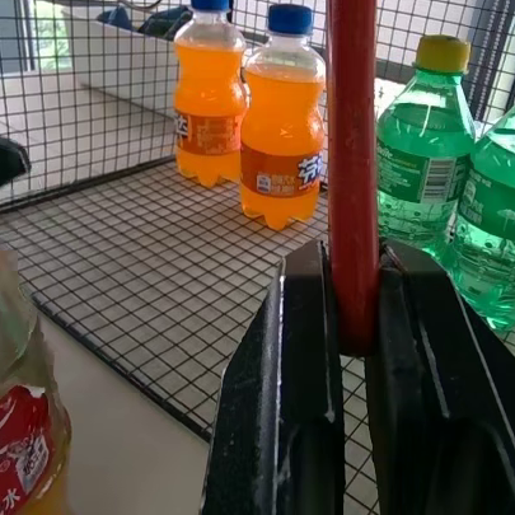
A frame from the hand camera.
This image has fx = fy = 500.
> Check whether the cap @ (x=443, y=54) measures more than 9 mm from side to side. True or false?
true
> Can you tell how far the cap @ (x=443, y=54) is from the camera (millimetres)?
Depth: 282 mm.
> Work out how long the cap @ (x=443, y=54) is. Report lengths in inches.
Best guess, 1 in.
